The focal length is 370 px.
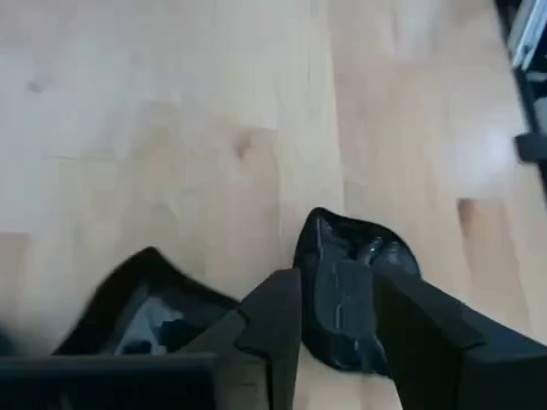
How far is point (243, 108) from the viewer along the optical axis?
240mm

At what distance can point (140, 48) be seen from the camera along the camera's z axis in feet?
0.784

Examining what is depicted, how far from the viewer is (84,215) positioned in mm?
203

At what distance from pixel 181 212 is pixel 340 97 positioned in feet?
0.442

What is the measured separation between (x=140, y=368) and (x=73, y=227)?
0.616 ft

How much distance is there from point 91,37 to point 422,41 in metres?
0.241

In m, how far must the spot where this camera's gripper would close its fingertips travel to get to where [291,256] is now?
0.109

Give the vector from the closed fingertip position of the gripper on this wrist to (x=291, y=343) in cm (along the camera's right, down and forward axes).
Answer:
(-1.4, 1.0, -2.9)

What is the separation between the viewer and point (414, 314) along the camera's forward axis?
0.241 ft

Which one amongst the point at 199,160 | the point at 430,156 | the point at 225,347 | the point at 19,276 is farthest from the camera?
the point at 430,156

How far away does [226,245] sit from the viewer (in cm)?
21.2

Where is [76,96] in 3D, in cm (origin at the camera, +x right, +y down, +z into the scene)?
(-11.4, -6.3, 22.2)

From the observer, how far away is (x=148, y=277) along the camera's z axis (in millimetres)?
180

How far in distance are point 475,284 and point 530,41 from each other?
9.47 inches

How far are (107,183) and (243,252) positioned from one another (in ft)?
0.275

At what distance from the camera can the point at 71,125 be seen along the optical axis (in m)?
0.216

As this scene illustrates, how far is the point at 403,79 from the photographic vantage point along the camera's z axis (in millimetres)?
275

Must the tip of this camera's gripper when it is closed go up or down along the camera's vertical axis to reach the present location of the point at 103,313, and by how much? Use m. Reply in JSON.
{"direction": "down", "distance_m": 0.030}

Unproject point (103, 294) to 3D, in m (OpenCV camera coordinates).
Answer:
(-0.080, 0.042, 0.179)

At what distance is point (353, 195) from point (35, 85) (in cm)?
19.8

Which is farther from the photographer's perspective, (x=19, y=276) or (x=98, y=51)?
(x=98, y=51)

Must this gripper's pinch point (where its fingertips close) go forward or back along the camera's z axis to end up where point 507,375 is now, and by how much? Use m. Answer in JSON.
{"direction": "back", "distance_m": 0.063}

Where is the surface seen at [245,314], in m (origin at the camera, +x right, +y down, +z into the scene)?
(-0.005, 0.021, 0.072)

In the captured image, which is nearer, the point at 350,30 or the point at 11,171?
the point at 11,171

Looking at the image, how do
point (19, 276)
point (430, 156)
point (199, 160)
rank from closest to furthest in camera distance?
point (19, 276)
point (199, 160)
point (430, 156)

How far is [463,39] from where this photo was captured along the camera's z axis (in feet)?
0.993
